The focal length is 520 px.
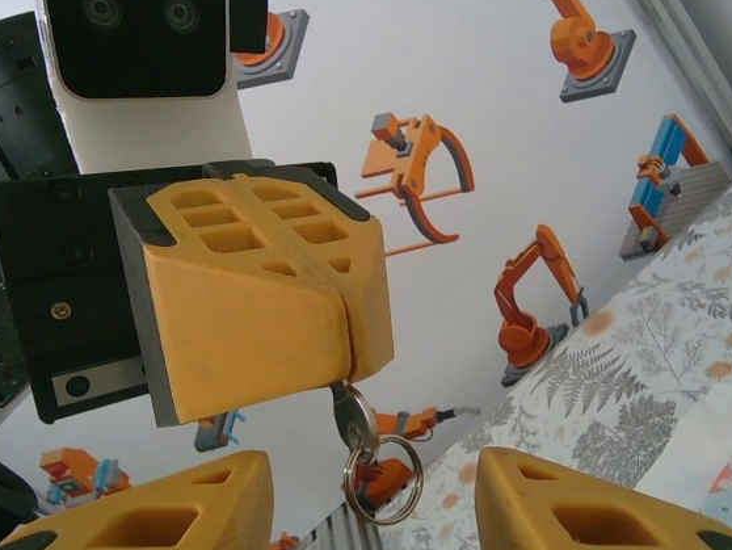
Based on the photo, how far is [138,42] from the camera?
13.2cm

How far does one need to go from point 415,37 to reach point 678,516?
64.7 centimetres

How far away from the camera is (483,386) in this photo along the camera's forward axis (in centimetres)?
73.4

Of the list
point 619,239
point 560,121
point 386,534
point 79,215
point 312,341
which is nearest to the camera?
point 312,341

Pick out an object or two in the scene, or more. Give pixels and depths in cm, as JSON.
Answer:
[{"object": "key", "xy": [353, 412], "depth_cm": 9.5}]

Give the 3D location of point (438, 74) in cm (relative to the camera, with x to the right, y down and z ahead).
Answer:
(9.0, -24.8, 64.1)

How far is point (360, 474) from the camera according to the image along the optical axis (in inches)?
28.77

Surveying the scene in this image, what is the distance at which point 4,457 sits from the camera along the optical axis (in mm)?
643

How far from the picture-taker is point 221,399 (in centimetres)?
9.4

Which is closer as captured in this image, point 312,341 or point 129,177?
point 312,341

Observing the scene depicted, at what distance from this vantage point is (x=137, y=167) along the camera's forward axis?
0.14 metres

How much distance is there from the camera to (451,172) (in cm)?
66.9

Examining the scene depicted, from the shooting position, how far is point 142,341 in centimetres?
11.5

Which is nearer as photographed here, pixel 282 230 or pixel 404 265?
pixel 282 230

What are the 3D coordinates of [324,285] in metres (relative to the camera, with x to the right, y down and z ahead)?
(-0.007, 0.002, 0.088)

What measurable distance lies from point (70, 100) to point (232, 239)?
67 mm

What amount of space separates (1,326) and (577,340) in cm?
59.6

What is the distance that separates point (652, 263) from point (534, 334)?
0.18m
